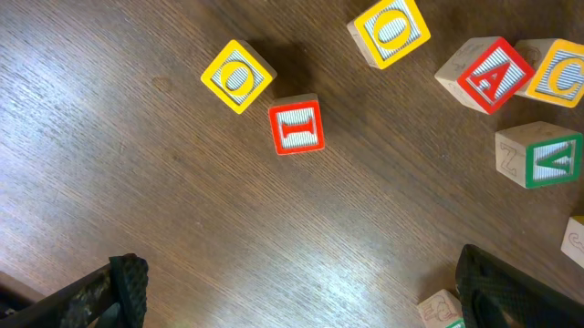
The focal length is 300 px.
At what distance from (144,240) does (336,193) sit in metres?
0.165

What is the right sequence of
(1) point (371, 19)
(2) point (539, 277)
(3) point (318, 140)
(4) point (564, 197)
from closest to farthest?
1. (1) point (371, 19)
2. (3) point (318, 140)
3. (4) point (564, 197)
4. (2) point (539, 277)

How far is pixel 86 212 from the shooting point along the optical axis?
24.1 centimetres

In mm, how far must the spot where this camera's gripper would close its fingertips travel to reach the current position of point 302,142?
96

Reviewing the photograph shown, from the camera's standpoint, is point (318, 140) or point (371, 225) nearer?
point (318, 140)

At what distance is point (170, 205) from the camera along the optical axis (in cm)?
23.4

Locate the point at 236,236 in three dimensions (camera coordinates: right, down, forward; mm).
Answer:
(-45, 58, 242)

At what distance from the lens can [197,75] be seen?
0.644 feet

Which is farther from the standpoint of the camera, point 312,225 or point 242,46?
point 312,225

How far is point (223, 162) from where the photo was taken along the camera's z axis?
0.716 feet

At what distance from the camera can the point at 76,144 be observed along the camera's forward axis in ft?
0.720

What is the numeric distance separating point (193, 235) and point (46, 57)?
0.532 feet

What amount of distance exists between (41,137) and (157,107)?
3.78 inches

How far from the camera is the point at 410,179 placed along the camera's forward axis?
0.215 m

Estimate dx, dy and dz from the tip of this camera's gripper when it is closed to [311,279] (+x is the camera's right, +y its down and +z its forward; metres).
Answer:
(0.017, 0.065, 0.158)

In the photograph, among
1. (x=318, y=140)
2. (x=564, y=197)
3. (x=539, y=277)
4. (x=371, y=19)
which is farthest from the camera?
(x=539, y=277)

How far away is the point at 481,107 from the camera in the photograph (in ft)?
0.546

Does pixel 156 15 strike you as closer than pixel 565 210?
Yes

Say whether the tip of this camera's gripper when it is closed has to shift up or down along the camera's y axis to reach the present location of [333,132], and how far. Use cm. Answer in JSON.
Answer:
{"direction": "up", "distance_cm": 5.6}

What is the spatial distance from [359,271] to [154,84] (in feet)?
0.700

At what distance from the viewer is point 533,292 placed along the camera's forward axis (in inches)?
2.54

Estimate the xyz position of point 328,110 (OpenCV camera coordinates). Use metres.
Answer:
(0.024, -0.037, 0.200)

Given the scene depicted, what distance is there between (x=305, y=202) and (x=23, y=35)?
0.221m

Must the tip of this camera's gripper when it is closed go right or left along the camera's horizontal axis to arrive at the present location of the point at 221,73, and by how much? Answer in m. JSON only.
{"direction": "left", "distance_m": 0.039}

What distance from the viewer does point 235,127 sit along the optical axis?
0.682 feet

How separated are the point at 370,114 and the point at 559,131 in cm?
11.1

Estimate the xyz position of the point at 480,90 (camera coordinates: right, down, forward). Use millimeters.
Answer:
(103, -41, 161)
